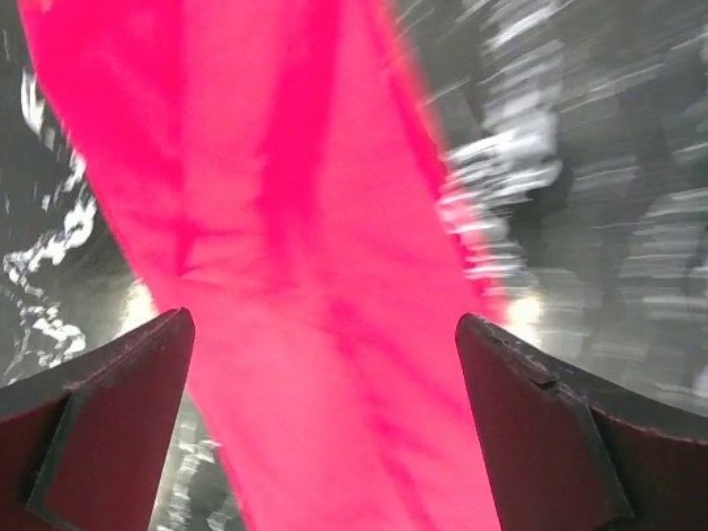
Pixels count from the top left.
Seen from the camera, the spot at pixel (x=26, y=230) lies at a depth of 12 inches.
The picture puts the spot at pixel (x=96, y=80) at a depth of 12 inches.
Looking through the camera, the spot at pixel (x=370, y=9) is about 13 inches away.
The direct distance between the spot at pixel (x=370, y=9) and the spot at pixel (x=96, y=80) works out to 7 inches.
Of the spot at pixel (x=626, y=491) and the spot at pixel (x=167, y=265), the one in front from the camera's view is the spot at pixel (x=626, y=491).
Along the camera's viewing axis, the spot at pixel (x=362, y=460) is 14 inches out.
The distance from the camera to the spot at pixel (x=224, y=458) comes out to 13 inches.
